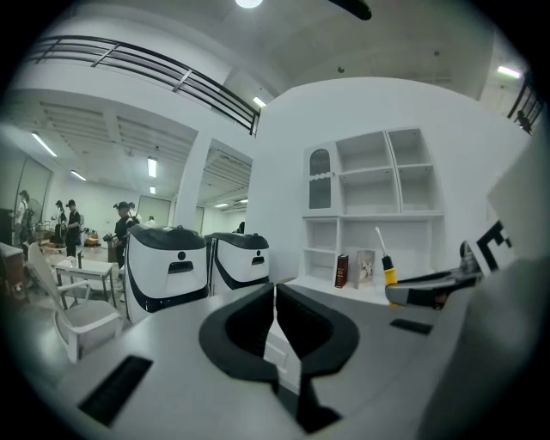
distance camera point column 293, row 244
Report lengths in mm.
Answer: 1399 millimeters.
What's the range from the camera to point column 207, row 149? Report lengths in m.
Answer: 1.570 meters.
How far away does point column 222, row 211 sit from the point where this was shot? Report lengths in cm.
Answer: 559.8 centimeters.
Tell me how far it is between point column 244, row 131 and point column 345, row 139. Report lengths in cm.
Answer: 183.5 centimeters.
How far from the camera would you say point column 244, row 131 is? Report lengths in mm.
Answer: 2037 millimeters.
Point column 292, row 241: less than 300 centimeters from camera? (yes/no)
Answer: Yes.
